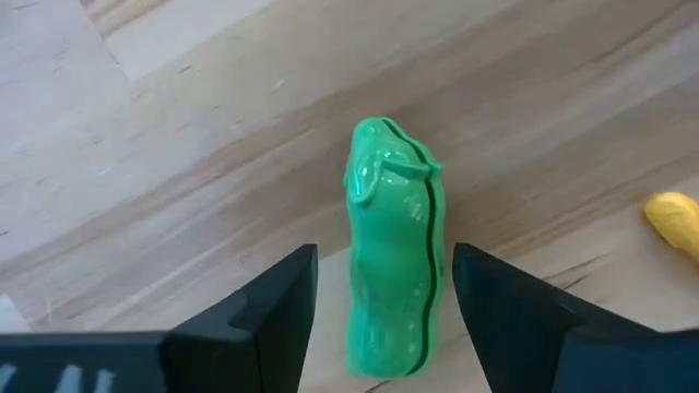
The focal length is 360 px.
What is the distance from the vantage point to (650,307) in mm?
131

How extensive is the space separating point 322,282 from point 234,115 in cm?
6.9

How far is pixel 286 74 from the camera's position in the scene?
12.3cm

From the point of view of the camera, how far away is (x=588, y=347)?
0.053 meters

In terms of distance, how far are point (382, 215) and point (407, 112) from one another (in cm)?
4.0

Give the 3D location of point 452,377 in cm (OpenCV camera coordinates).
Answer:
(3.8, 7.0, 13.8)

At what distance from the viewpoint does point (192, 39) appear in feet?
0.400

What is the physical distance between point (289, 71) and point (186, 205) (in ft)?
0.204

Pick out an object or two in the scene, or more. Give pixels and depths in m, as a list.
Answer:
- green pepper (390, 251): 0.108 m

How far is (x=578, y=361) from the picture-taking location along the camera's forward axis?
0.055 metres

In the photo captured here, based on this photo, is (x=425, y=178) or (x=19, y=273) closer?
(x=425, y=178)

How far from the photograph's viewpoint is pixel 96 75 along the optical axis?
4.92 inches

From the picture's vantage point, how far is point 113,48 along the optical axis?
123 millimetres

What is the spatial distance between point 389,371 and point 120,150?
12.2 centimetres

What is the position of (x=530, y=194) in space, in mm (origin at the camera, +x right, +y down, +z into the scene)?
(63, -1, 126)

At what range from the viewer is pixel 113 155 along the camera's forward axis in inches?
5.09
